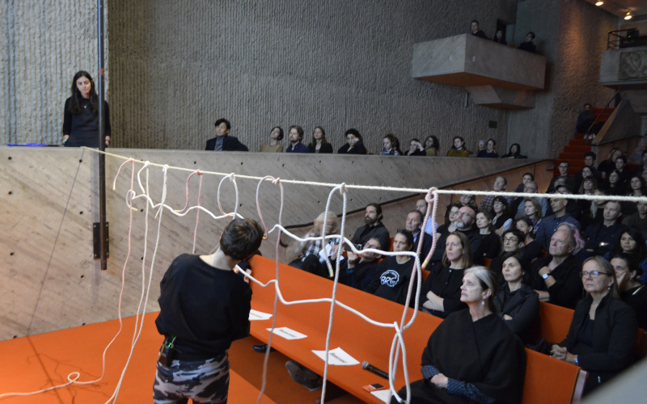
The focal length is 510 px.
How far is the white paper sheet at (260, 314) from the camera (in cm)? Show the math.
Edge pixels: (249, 312), (270, 317)
True size ≈ 18.1 cm
Apparent size = √((270 - 249)² + (317 - 312)²) = 22 px
Distance from the camera = focal length × true size / apparent size = 510 × 18.1 / 22 = 419.6 cm
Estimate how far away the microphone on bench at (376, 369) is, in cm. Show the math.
Edge pixels: (362, 363), (388, 376)
True size ≈ 18.5 cm
Apparent size = √((388 - 362)² + (376 - 363)²) = 29 px
Distance from the camera = focal length × true size / apparent size = 510 × 18.5 / 29 = 325.3 cm
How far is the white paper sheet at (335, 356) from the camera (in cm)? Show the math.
Edge pixels: (311, 351), (359, 362)
True size ≈ 32.8 cm
Apparent size = √((359 - 311)² + (362 - 351)²) = 49 px
Distance from the camera = focal length × true size / apparent size = 510 × 32.8 / 49 = 341.4 cm
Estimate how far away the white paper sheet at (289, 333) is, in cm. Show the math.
Edge pixels: (267, 329), (307, 336)
True size ≈ 30.2 cm
Apparent size = √((307 - 267)² + (336 - 329)²) = 41 px
Distance from the camera = focal length × true size / apparent size = 510 × 30.2 / 41 = 375.7 cm
